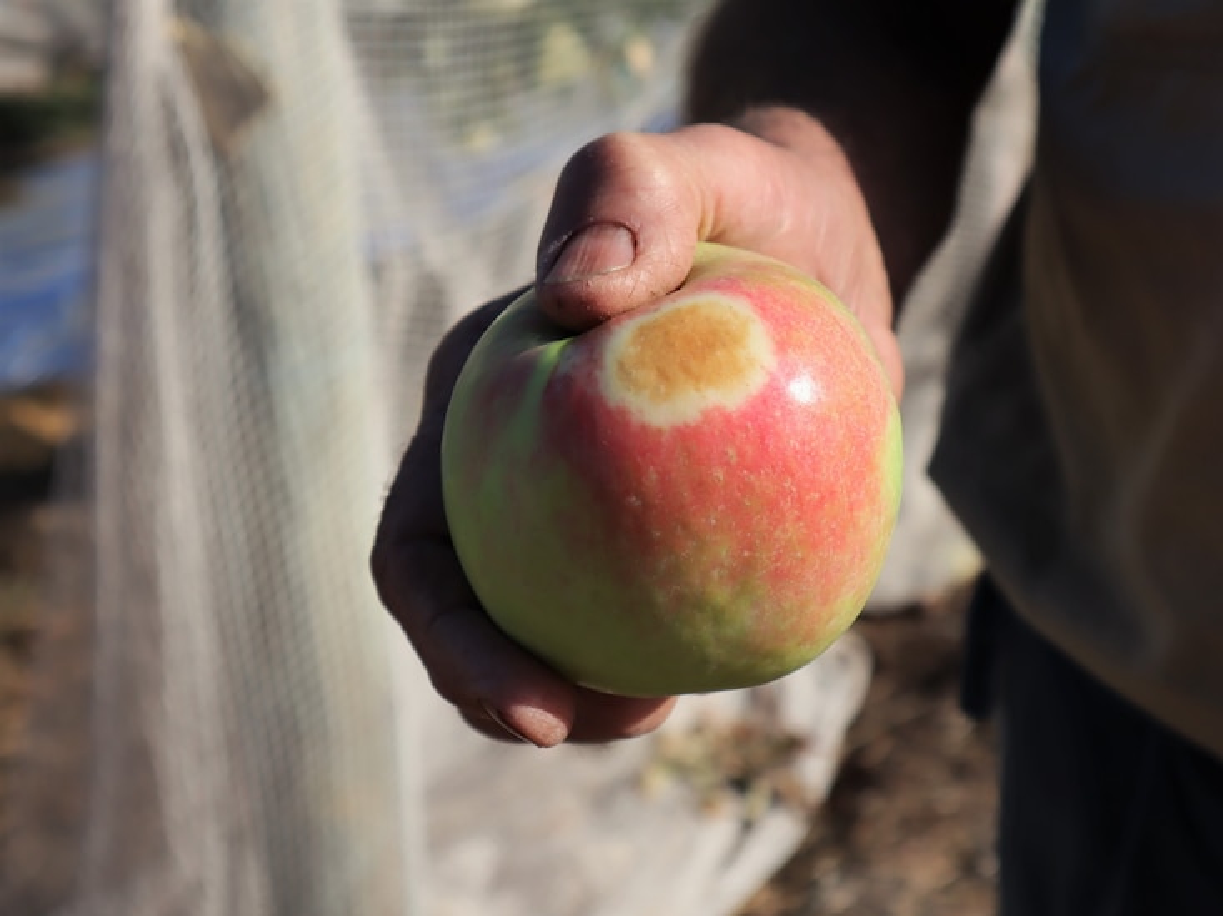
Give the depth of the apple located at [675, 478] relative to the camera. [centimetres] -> Estimated at 36.0 cm.
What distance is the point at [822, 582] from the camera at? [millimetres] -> It's roughly 378 mm from the lens.
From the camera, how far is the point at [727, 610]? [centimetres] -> 37.0 cm.
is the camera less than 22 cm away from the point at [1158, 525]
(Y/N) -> N
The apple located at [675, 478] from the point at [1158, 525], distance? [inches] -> About 6.4 in, straight-line.
